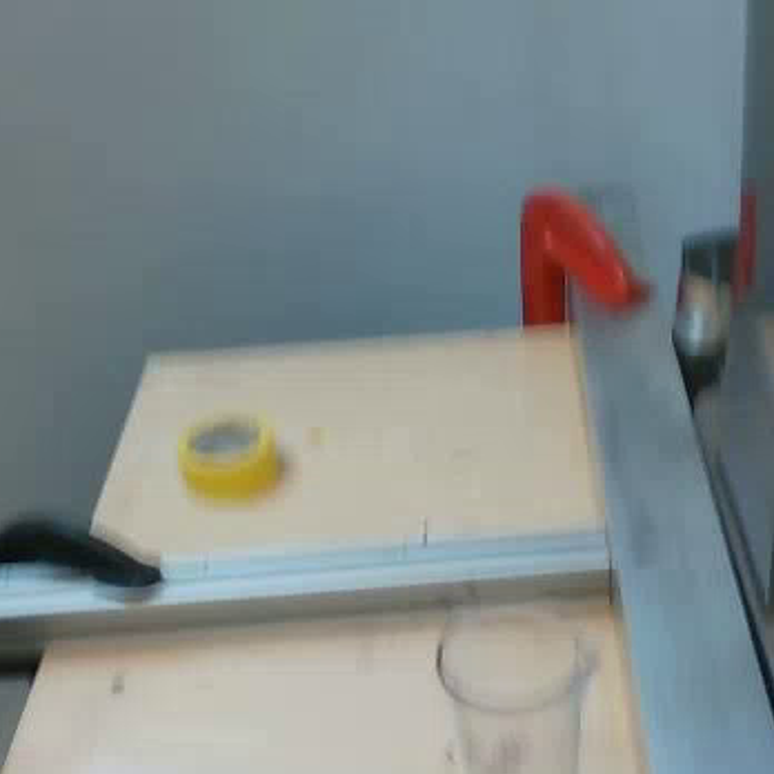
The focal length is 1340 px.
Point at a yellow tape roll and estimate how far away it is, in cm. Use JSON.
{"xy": [227, 454], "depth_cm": 76.1}
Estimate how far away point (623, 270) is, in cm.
80.0
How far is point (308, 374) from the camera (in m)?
0.86
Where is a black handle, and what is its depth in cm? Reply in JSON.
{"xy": [30, 539], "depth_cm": 67.3}
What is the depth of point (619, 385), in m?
0.72
